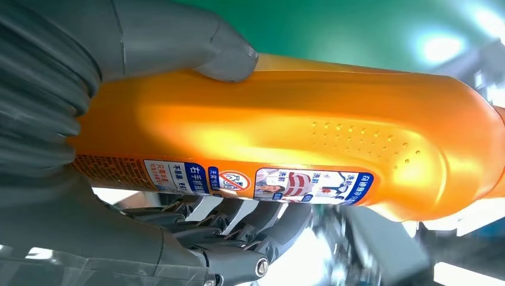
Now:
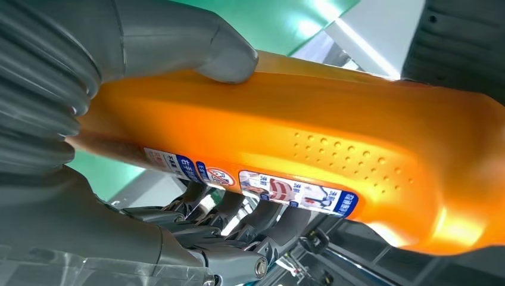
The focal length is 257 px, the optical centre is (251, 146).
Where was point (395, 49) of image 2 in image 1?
out of view
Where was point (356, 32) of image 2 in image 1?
out of view
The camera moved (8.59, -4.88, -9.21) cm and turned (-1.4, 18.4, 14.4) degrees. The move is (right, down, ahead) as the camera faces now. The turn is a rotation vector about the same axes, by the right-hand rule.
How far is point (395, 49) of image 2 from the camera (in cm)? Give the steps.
In image 1: out of view, so can't triangulate
Depth ~ 109.2 cm
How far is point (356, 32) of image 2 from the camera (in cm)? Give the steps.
In image 1: out of view, so can't triangulate
Depth ~ 117.8 cm
